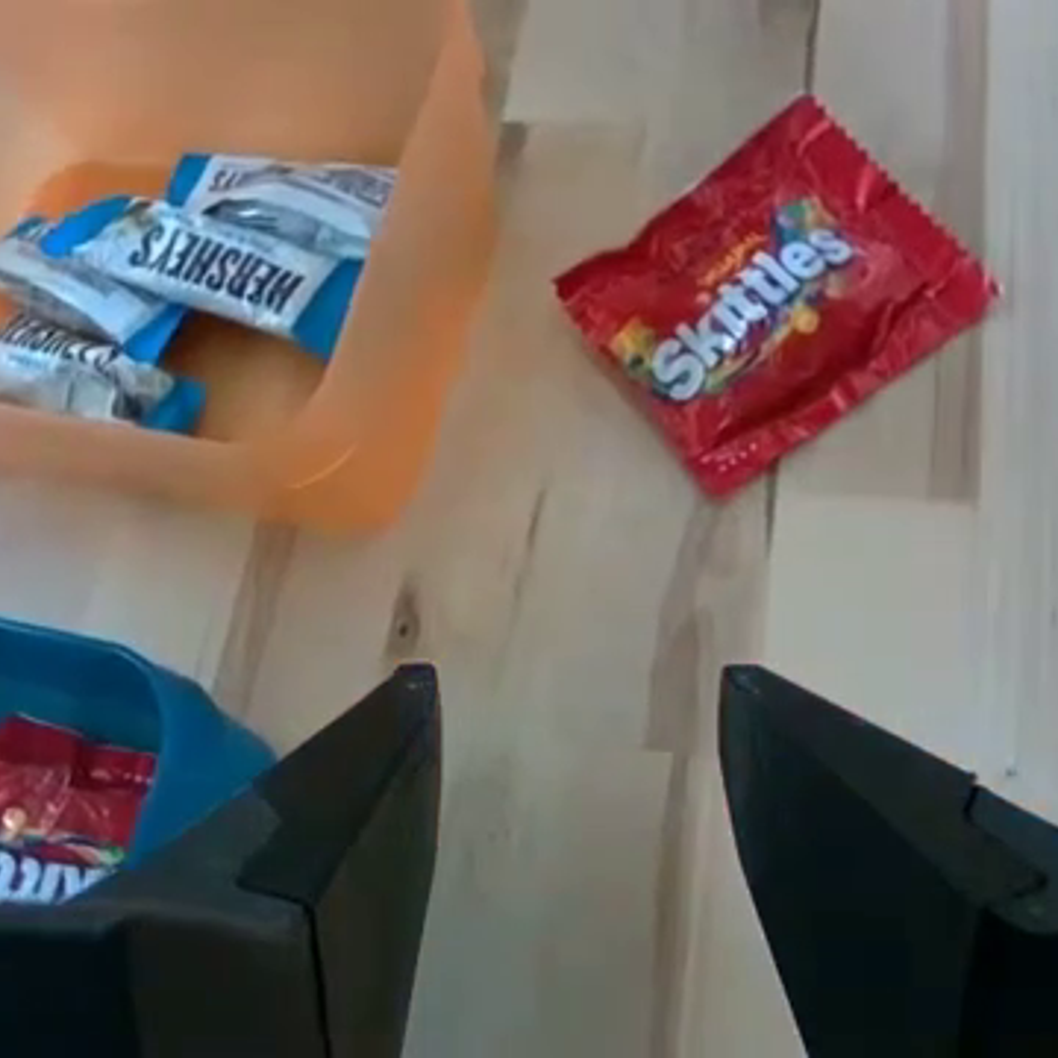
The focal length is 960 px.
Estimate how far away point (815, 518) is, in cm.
21.6
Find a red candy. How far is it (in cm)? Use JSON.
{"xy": [792, 283], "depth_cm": 22.5}
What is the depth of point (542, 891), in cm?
20.4
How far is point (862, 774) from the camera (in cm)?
7.7
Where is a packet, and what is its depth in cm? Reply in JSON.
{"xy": [48, 368], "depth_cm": 26.0}
